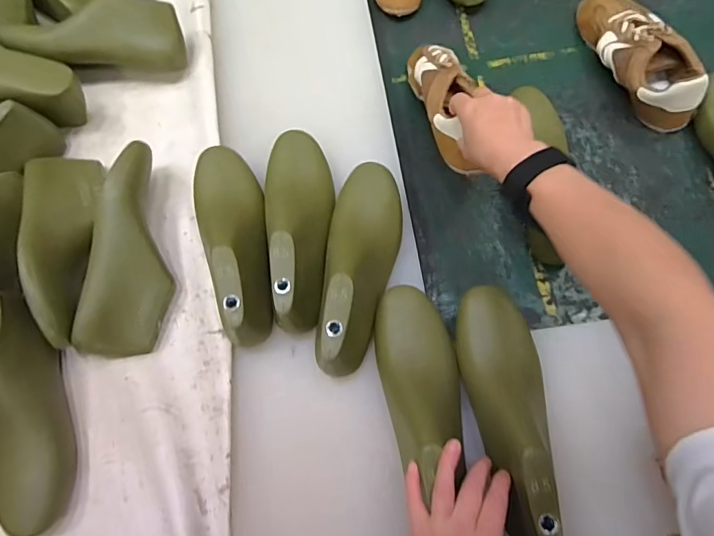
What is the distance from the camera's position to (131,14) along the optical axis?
624 mm

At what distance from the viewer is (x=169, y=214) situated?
1.954ft

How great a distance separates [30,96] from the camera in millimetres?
574

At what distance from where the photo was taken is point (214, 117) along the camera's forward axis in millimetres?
636

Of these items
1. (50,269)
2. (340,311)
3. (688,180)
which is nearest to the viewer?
(340,311)

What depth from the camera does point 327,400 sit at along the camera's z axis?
52.3 cm

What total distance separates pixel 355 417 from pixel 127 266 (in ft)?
1.026

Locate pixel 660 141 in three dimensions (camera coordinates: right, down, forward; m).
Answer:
(0.429, -0.179, 0.647)

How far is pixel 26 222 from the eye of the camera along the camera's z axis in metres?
0.520

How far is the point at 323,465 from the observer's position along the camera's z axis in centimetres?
50.9

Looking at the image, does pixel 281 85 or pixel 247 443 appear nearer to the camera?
pixel 247 443

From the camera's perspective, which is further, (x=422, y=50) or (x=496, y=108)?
(x=422, y=50)

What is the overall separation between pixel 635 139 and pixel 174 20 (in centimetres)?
66.3

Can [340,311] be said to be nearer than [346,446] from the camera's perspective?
Yes

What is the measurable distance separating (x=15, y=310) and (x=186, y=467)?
0.832 ft

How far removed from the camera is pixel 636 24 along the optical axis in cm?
65.5

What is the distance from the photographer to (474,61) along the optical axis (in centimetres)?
70.7

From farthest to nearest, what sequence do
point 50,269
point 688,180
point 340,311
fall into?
1. point 688,180
2. point 50,269
3. point 340,311

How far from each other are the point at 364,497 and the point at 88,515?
293 mm

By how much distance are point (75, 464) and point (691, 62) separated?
2.979ft

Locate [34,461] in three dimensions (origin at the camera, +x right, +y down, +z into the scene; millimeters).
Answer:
(-337, 202, 479)

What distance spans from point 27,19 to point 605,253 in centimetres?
82.3

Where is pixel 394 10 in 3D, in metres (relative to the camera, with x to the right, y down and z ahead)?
(0.059, -0.404, 0.721)
